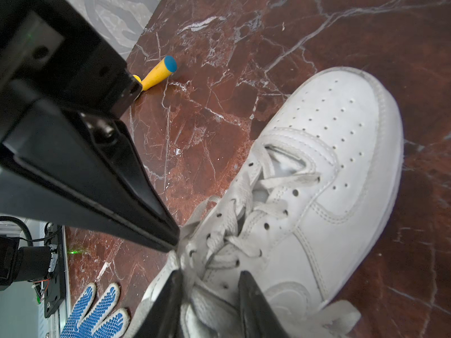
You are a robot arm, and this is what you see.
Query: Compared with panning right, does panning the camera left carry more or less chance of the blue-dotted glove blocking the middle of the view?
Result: More
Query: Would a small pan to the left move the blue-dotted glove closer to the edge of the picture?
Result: No
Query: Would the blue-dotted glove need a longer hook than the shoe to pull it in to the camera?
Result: Yes
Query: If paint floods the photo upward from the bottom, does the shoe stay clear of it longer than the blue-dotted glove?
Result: Yes
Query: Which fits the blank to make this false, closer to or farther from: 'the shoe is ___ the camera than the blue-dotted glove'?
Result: Farther from
